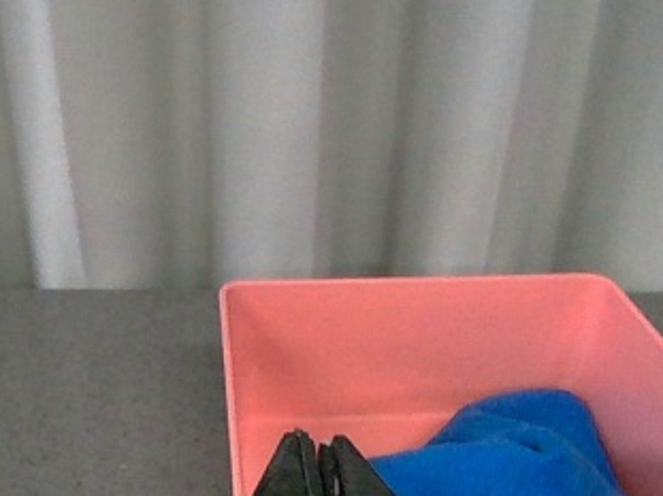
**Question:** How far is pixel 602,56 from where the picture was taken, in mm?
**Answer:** Somewhere near 658 millimetres.

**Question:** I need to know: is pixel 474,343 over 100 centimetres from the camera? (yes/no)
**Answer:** no

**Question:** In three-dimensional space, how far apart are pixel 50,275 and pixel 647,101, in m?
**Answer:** approx 0.480 metres

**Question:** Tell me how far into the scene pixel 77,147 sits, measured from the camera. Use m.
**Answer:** 0.615 metres from the camera.

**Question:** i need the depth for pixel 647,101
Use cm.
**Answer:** I'd say 66.2 centimetres.

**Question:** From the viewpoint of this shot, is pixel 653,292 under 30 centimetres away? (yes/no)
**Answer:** no

